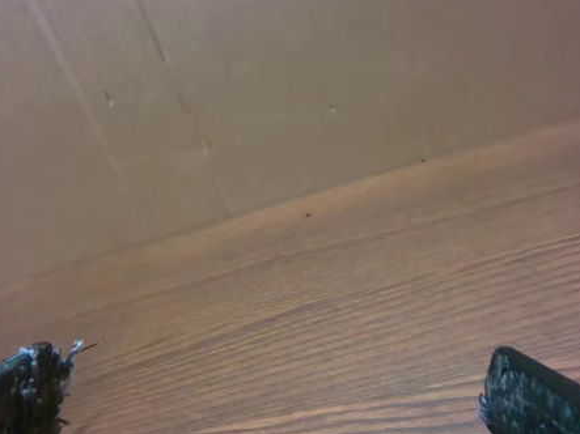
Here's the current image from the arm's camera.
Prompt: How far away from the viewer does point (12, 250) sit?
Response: Approximately 0.708 m

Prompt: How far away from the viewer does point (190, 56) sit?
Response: Approximately 0.564 m

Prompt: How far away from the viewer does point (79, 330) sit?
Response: Approximately 0.516 m

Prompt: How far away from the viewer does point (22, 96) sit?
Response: Approximately 0.594 m

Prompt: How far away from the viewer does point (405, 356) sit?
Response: Approximately 0.322 m

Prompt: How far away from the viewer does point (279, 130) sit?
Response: Approximately 0.602 m

